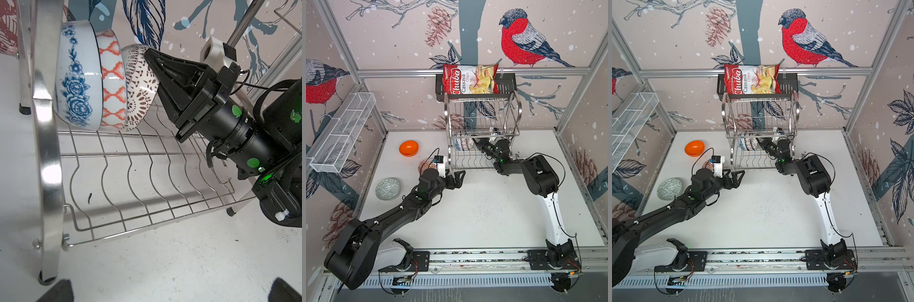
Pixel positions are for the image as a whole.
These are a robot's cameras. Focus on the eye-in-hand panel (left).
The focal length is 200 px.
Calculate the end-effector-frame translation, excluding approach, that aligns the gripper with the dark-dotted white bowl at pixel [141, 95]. 30mm left and 54mm up
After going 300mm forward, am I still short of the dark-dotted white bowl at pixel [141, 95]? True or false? false
